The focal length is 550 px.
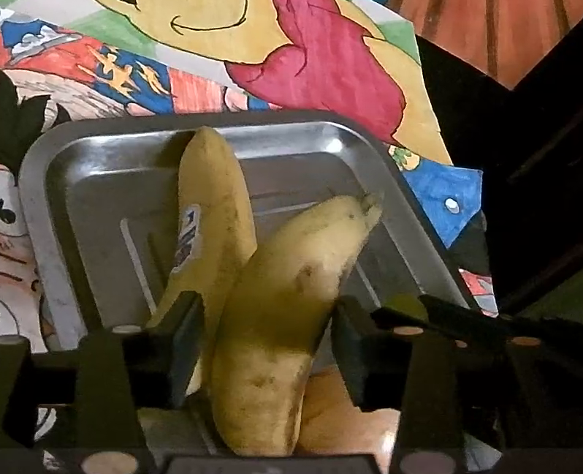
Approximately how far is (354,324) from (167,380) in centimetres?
4.4

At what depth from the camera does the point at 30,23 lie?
24.4 cm

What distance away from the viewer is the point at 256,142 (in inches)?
10.98

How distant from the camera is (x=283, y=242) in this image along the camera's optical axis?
14.8cm

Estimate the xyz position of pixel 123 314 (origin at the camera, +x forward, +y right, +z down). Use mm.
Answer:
(202, -65, 31)

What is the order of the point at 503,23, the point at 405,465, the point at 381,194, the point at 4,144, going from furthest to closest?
1. the point at 503,23
2. the point at 381,194
3. the point at 4,144
4. the point at 405,465

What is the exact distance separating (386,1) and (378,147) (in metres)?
0.508

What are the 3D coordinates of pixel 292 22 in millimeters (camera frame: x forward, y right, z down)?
(399, 2, -166)

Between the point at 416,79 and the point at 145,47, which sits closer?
the point at 145,47

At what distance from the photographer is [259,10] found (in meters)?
0.381

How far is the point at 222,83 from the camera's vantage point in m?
0.311

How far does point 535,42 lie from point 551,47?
34 millimetres

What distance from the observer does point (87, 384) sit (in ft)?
0.266

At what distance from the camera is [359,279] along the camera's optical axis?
26.9cm

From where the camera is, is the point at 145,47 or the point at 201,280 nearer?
the point at 201,280

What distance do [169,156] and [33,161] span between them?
0.067 m

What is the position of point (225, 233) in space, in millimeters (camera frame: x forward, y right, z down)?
(201, -25, -1)

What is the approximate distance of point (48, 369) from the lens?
0.308 feet

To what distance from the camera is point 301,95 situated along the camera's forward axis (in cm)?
34.7

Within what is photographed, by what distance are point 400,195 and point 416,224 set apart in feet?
0.061

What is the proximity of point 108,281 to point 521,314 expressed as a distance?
843mm

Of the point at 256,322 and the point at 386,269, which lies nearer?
the point at 256,322

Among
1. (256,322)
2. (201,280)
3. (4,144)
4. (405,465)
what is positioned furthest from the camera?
(4,144)
